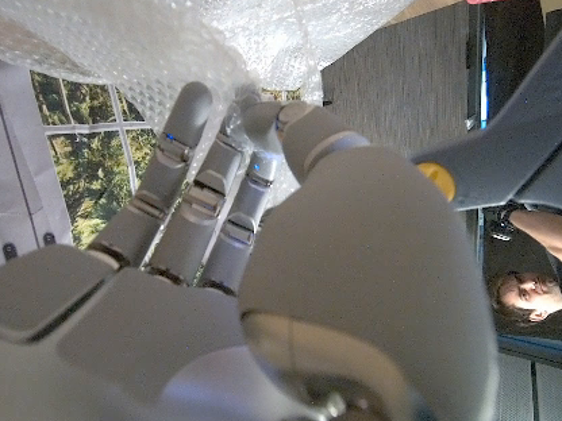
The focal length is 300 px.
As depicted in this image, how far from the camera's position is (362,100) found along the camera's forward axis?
1.918 m

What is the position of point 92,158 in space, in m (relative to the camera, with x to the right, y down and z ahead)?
(-0.308, -0.078, 0.469)

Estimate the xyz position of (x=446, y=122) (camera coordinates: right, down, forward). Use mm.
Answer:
(891, -442, 1712)

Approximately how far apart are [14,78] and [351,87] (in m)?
1.815

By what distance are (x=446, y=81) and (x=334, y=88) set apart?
628 millimetres

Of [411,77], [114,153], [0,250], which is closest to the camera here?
[0,250]

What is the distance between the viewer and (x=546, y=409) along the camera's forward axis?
1594mm

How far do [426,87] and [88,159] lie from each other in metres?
1.748

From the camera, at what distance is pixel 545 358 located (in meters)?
1.859

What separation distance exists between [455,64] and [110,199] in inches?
69.10

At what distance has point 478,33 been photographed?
1518mm

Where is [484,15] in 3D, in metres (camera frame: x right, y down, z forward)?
(0.938, -0.837, 1.488)

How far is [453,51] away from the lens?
160.1 centimetres

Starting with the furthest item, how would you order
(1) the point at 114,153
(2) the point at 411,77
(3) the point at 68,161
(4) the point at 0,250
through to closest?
(2) the point at 411,77 → (1) the point at 114,153 → (3) the point at 68,161 → (4) the point at 0,250

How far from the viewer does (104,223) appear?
480 mm

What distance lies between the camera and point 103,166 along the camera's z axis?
1.575 ft

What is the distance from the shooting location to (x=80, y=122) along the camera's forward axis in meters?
0.459

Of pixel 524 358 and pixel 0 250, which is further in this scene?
pixel 524 358

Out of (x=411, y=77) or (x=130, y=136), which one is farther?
(x=411, y=77)

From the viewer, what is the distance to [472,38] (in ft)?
5.047

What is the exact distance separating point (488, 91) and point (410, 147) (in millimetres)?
432

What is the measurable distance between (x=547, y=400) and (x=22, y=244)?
2295 mm

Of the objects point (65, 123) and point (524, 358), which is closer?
point (65, 123)
